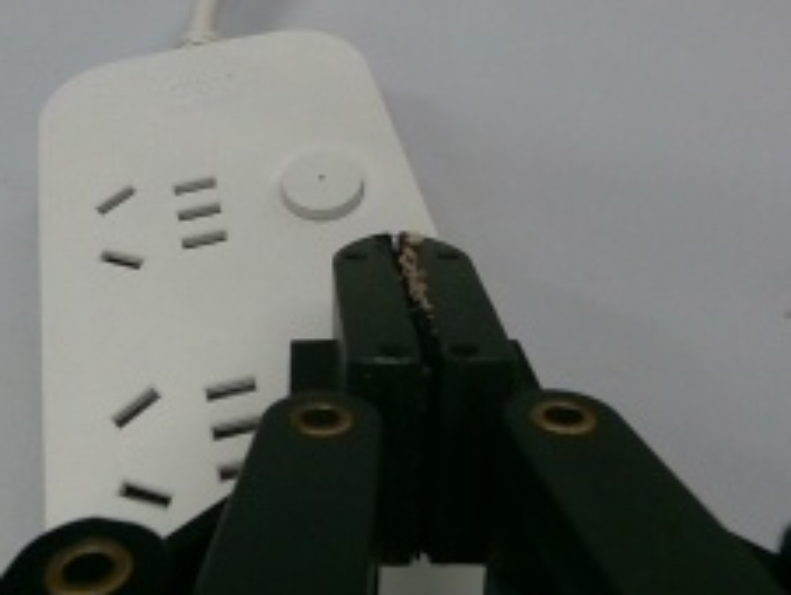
Please give distance of the round button seen at (x=327, y=173) from the white power strip seen at (x=222, y=159). Measure in cm. Answer: 2.0 cm
How much jaw opening does the round button require (cm)? Answer: 1.4 cm
